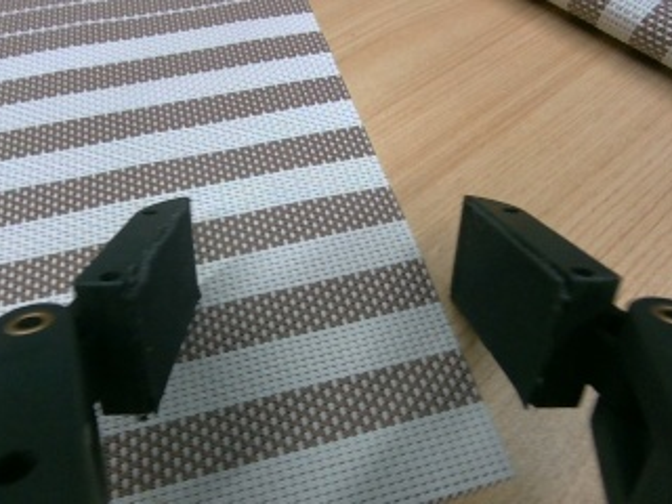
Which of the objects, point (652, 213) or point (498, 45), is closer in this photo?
point (652, 213)

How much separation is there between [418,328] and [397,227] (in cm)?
2.8

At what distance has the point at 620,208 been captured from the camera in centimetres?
12.6

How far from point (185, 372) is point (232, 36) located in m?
0.116

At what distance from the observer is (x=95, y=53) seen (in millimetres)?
143

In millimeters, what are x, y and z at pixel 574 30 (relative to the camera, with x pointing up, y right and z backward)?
(78, 83, -166)

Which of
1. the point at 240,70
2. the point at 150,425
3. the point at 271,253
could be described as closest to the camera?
the point at 150,425

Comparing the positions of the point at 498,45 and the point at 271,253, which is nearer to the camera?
the point at 271,253

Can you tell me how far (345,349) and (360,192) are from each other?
1.71 inches

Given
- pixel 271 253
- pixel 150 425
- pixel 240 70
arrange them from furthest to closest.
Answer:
pixel 240 70
pixel 271 253
pixel 150 425

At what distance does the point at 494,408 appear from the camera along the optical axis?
9.6 centimetres

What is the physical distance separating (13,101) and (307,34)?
0.096 m

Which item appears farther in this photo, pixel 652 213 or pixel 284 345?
pixel 652 213

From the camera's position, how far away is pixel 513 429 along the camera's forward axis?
0.094 m

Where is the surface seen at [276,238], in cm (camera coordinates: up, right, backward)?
(0.3, -1.5, -11.4)

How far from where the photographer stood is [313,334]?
102 mm

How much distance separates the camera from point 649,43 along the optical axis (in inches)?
5.81

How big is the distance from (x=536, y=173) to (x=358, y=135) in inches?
1.98

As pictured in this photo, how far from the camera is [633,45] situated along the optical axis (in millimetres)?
153

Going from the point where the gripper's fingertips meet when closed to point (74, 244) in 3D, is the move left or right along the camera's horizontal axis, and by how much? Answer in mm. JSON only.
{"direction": "left", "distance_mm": 60}

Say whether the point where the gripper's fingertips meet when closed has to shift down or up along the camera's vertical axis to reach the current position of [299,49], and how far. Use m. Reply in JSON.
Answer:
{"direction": "up", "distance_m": 0.063}

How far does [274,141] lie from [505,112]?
0.232 ft

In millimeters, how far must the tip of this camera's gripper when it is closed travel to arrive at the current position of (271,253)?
14

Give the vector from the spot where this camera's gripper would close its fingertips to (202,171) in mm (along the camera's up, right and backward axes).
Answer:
(18, -33, -15)

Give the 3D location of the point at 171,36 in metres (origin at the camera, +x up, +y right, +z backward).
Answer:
(0.073, -0.056, -0.149)

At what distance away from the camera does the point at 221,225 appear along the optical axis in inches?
4.51

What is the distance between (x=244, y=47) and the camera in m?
0.149
